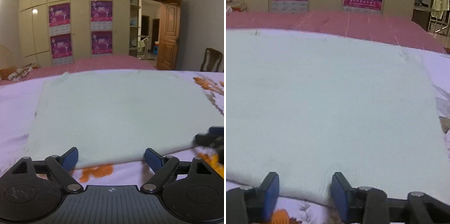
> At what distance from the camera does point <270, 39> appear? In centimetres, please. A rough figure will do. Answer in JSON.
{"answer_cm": 35}
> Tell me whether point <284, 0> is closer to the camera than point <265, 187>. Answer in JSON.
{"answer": false}
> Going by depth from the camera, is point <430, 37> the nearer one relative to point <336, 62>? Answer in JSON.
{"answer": false}
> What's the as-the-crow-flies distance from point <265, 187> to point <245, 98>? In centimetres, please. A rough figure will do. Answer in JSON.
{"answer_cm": 14}
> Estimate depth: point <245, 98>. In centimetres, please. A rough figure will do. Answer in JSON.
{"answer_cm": 22}
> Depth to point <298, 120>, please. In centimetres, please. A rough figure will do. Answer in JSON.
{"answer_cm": 21}
